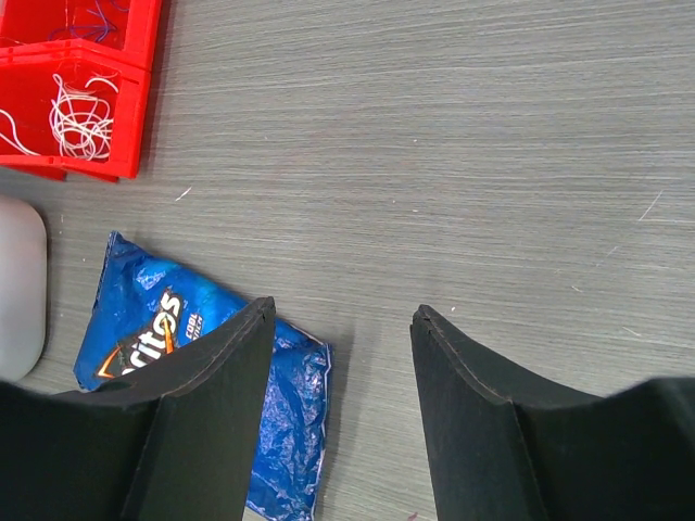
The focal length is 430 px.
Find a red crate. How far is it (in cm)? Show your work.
Position in the image: (27, 84)
Endpoints: (72, 171), (75, 49)
Size in pixels = √((75 - 72)² + (171 - 49)²) = 122 px
Real size ≈ 12.6 cm
Depth = focal length × real size / size in pixels = 430 × 12.6 / 122 = 44.4 cm
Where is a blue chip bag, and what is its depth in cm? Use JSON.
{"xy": [155, 306], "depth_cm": 42.9}
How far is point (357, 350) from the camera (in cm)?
37.9
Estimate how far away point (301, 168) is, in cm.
41.4
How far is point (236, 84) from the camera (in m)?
0.450
